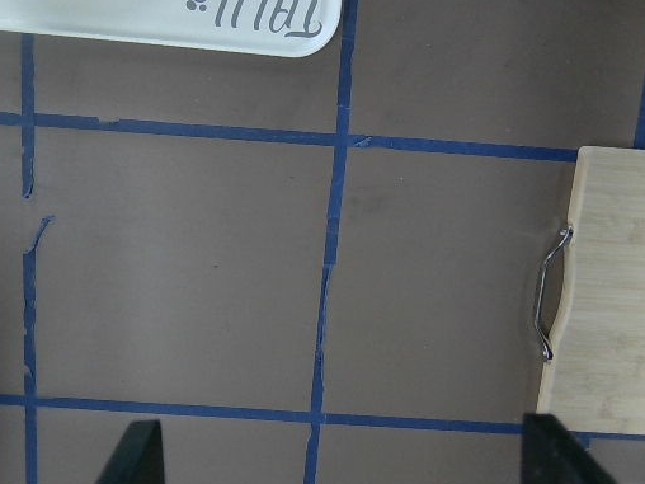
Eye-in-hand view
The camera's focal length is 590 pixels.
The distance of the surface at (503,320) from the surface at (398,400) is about 112 millimetres.
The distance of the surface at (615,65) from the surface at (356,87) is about 201 millimetres.
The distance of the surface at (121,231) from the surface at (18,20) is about 176 millimetres.
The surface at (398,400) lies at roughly 516 millimetres from the camera.
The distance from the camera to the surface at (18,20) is 425 millimetres.
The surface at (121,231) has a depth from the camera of 467 millimetres.
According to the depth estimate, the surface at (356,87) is 455 millimetres from the camera.
